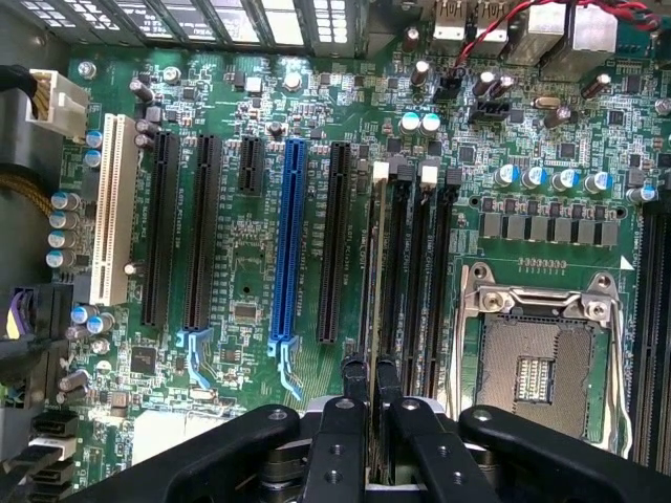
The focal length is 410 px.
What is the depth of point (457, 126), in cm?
19.0
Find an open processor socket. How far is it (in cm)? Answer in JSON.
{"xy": [540, 362], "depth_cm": 18.5}
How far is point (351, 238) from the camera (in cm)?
19.1
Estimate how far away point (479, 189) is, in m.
0.19
